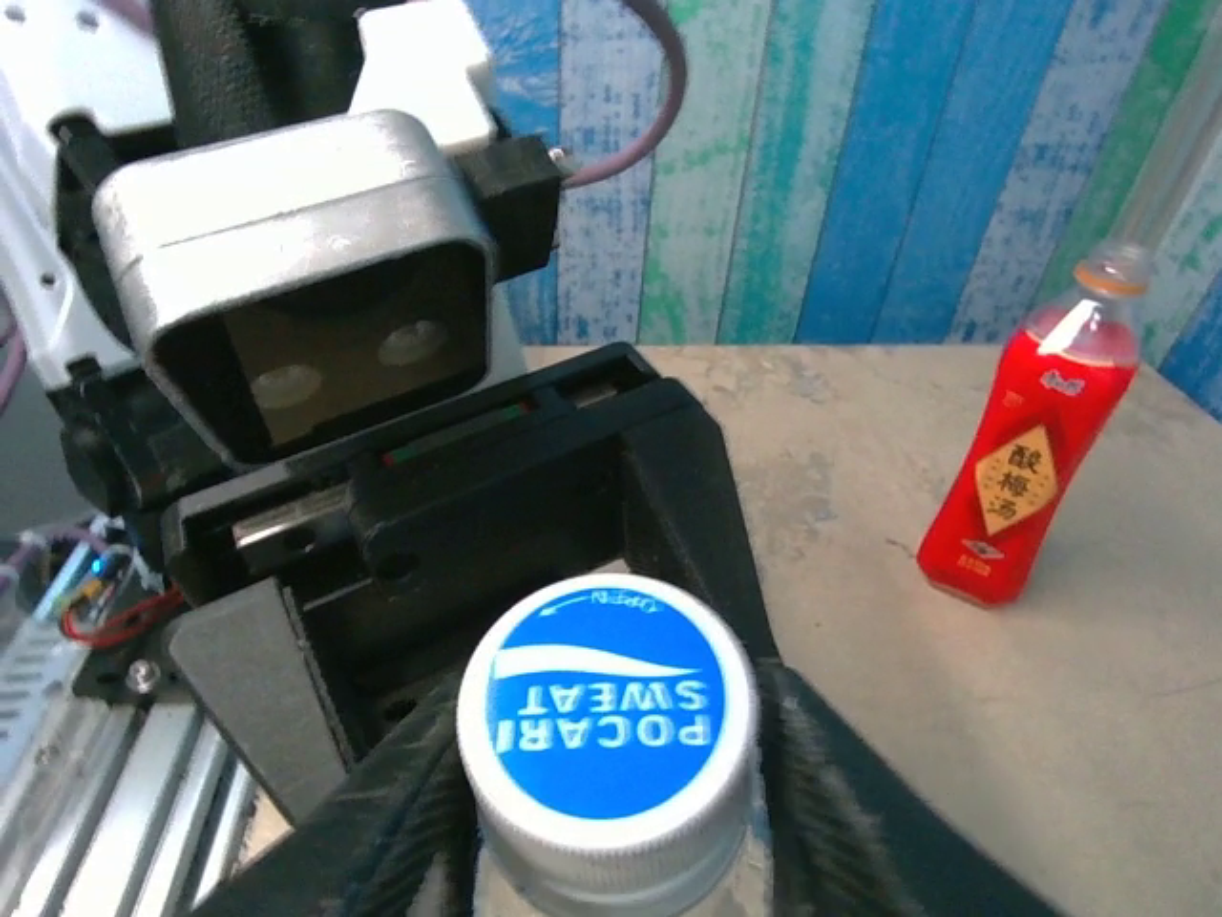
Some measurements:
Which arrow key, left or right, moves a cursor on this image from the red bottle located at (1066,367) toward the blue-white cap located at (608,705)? left
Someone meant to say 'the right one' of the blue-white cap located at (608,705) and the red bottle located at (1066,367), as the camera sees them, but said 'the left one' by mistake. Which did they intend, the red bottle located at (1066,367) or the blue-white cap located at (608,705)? the red bottle
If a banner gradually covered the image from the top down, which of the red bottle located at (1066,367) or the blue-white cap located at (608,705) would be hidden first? the red bottle
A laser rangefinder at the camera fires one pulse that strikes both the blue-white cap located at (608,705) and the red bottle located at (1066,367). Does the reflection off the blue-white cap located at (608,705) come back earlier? yes
